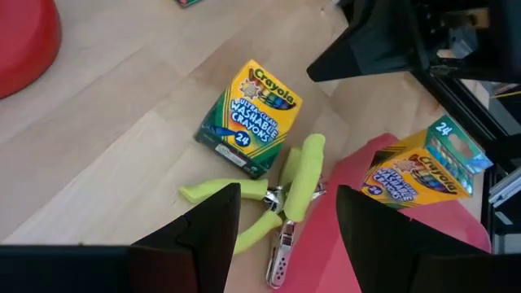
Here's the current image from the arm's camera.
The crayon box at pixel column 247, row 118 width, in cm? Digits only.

7.5

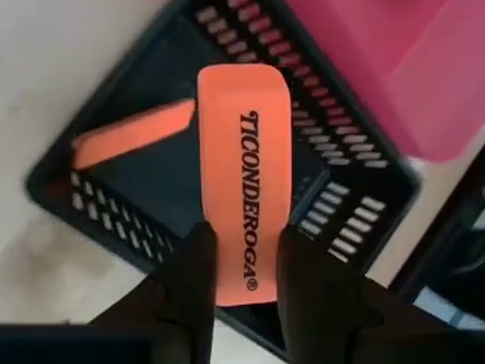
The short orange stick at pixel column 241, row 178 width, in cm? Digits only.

2.1

